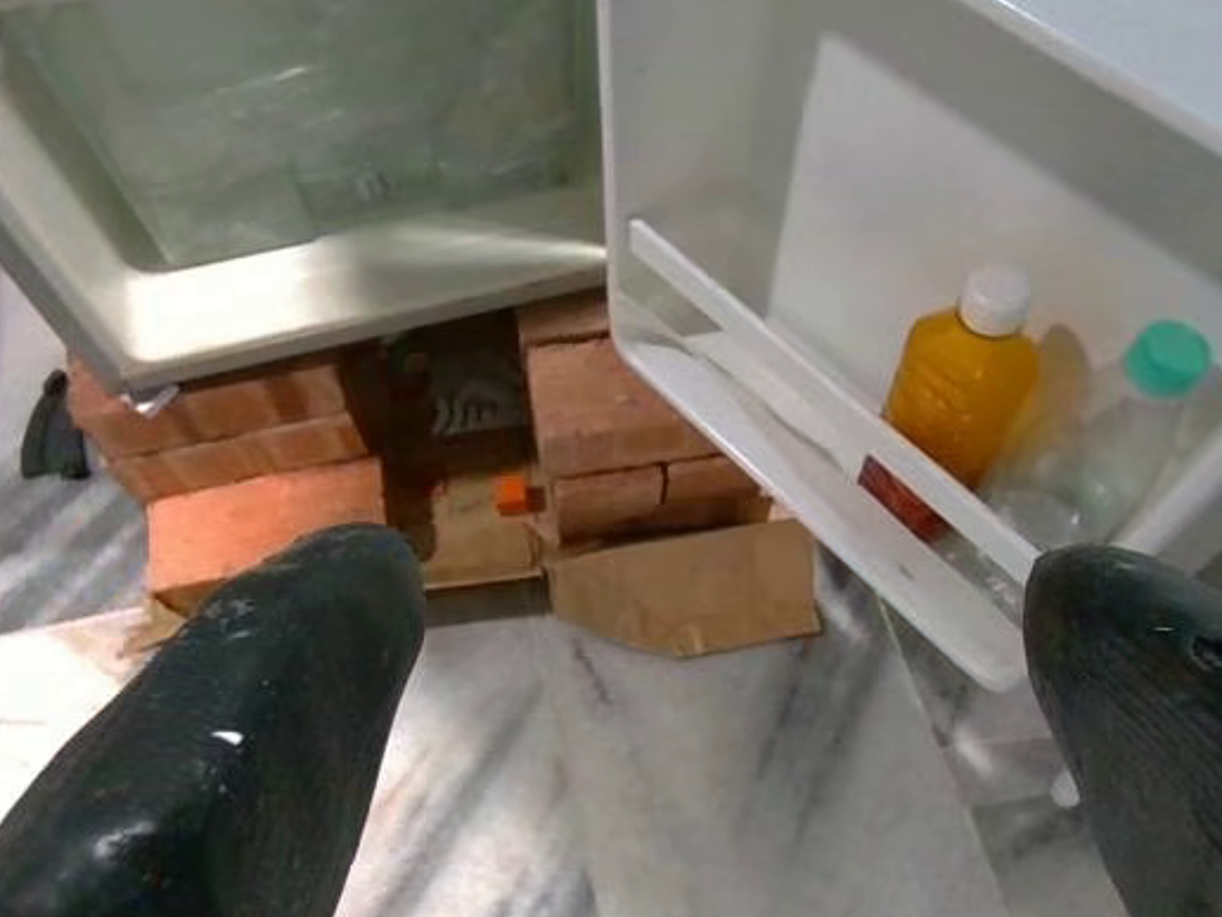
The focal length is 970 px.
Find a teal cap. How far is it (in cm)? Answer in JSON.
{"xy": [1166, 363], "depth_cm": 37.3}
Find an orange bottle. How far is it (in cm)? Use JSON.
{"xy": [967, 375], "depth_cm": 44.3}
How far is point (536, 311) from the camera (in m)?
0.780
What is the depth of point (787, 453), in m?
0.555
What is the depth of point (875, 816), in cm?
78.5
